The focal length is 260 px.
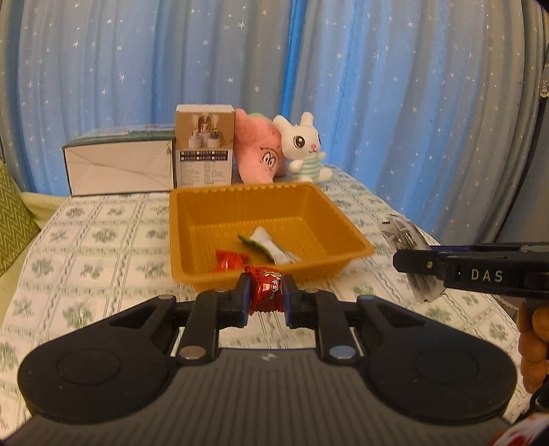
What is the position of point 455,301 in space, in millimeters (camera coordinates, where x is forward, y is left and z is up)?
(329, -316, -142)

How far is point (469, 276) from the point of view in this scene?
0.375 feet

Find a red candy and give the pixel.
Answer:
[267,289]

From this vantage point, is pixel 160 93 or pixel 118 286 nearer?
pixel 118 286

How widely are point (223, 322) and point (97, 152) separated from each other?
0.54 meters

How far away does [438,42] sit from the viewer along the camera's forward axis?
599mm

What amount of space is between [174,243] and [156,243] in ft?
0.35

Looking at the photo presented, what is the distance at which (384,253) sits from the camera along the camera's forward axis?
1.430 feet

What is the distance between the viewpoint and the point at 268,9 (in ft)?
1.84

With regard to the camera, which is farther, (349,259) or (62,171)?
(62,171)

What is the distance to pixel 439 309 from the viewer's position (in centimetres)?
31.7

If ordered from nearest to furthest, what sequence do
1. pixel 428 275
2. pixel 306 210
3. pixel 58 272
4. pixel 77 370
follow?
1. pixel 77 370
2. pixel 428 275
3. pixel 58 272
4. pixel 306 210

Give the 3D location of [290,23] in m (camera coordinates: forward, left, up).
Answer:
(0.602, -0.067, 0.575)

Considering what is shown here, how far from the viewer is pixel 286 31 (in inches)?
23.88

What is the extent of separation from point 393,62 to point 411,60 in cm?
7.7

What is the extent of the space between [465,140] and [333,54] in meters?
0.70

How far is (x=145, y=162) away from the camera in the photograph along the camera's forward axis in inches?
19.83

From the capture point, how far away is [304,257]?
1.331 feet
